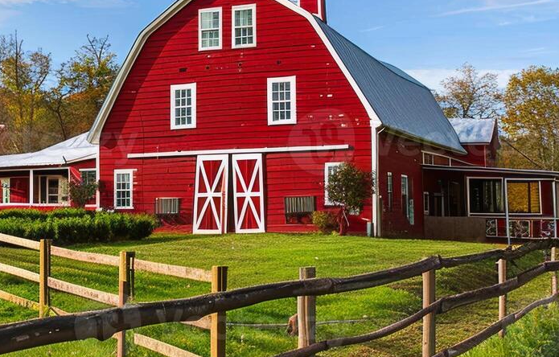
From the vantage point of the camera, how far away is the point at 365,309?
433 inches

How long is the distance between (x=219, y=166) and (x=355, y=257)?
8.88 metres

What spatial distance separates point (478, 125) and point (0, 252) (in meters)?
30.9

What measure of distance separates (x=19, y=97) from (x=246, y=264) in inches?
1692

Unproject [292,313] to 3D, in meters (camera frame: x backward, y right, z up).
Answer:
(-10.73, 0.16, -1.91)

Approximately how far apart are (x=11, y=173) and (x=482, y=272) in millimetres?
22682

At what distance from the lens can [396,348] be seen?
913cm

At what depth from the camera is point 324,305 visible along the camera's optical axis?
11.1 metres

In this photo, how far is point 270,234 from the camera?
75.6 ft

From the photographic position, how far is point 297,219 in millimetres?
23830

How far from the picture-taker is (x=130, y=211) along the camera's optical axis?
25179 mm

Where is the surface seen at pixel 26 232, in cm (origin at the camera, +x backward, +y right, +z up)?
(-1688, -589, -127)

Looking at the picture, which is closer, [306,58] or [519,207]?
[306,58]

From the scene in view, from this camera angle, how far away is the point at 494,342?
8.37 meters

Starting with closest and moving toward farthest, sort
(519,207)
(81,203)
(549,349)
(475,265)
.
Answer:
(549,349), (475,265), (81,203), (519,207)

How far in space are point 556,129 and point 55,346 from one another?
52.2m

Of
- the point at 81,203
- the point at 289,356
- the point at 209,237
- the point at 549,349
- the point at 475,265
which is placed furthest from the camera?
the point at 81,203

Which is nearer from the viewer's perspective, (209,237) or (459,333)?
(459,333)

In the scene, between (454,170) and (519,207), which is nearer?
(454,170)

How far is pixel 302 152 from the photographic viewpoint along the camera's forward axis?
23927 millimetres

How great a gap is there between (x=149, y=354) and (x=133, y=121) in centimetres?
1772

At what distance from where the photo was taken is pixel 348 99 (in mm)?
23666

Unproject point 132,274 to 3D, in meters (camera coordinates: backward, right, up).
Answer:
(-8.20, -1.64, -1.07)
